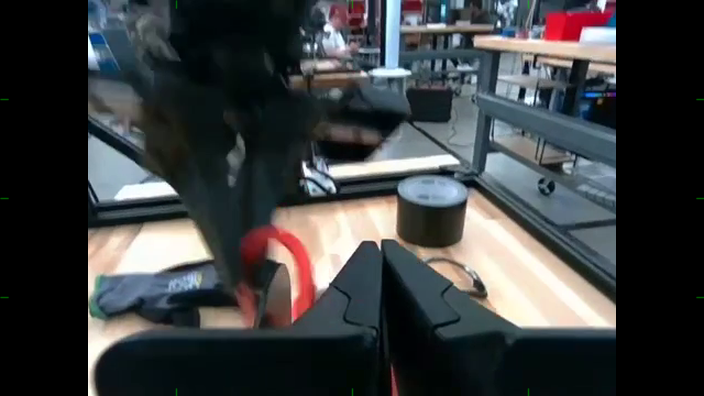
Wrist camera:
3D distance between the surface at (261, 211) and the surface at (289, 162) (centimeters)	2.5
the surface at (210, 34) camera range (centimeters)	14.8
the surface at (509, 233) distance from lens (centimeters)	56.2
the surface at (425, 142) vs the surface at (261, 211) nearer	surface at (261, 211)
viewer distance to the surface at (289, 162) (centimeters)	15.4
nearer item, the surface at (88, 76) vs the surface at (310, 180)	surface at (88, 76)
